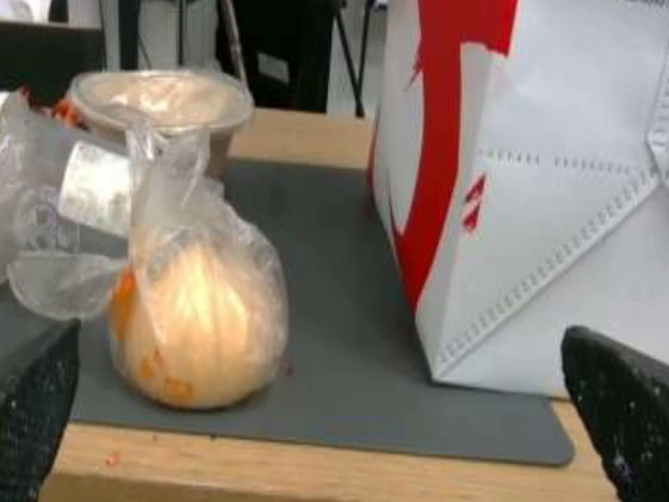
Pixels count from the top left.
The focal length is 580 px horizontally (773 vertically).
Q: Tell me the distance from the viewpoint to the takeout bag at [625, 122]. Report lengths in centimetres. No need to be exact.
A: 26
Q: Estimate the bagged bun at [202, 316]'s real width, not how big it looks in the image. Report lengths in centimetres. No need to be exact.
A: 8
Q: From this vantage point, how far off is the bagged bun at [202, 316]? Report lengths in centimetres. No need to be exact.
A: 27
